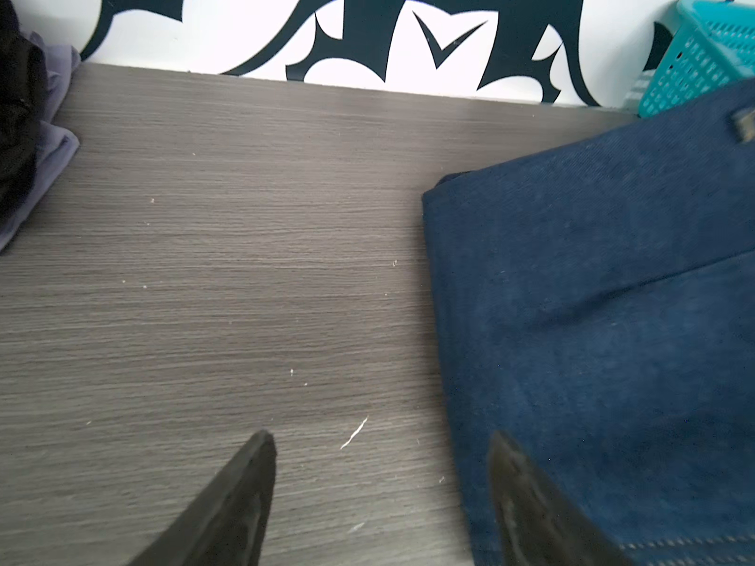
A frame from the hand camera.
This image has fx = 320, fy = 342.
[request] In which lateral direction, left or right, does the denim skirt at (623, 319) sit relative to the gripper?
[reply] Horizontally, the denim skirt at (623, 319) is offset from the gripper to the right.
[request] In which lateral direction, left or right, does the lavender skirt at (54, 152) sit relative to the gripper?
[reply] Horizontally, the lavender skirt at (54, 152) is offset from the gripper to the left.
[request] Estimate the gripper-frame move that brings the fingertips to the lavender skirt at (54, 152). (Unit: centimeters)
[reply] Using the gripper's own axes, the move from the fingertips to the lavender skirt at (54, 152) is 26.3 centimeters left, 5.3 centimeters up and 21.3 centimeters forward.
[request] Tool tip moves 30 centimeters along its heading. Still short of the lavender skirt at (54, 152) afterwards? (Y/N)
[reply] N
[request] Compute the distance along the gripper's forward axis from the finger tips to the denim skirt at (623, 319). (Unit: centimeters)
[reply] In the gripper's forward direction, the gap from the tips to the denim skirt at (623, 319) measures 8.5 centimeters.
